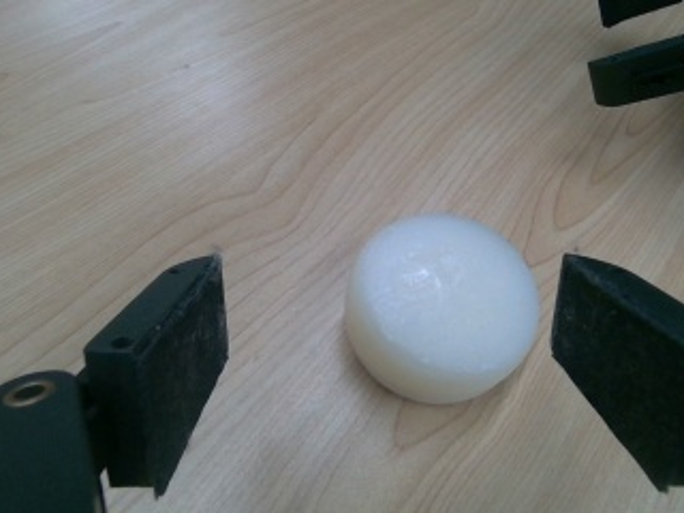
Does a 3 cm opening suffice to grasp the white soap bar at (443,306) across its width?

No.

